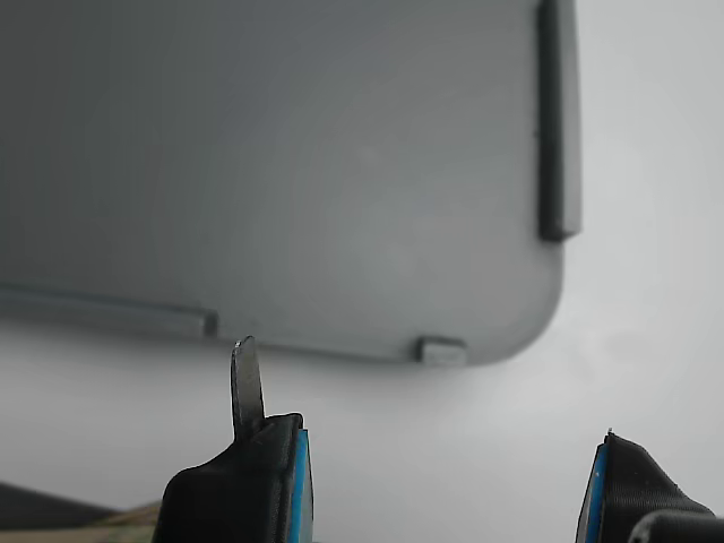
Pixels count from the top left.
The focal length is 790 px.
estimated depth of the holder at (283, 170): 25.2 cm
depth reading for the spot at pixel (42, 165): 25.5 cm
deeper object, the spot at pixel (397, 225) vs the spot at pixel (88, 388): the spot at pixel (88, 388)
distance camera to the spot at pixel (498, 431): 28.6 cm
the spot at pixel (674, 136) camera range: 30.0 cm
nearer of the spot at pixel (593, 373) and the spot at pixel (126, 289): the spot at pixel (126, 289)
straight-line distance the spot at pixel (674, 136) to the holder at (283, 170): 16.5 cm
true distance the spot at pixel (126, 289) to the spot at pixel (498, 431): 14.4 cm
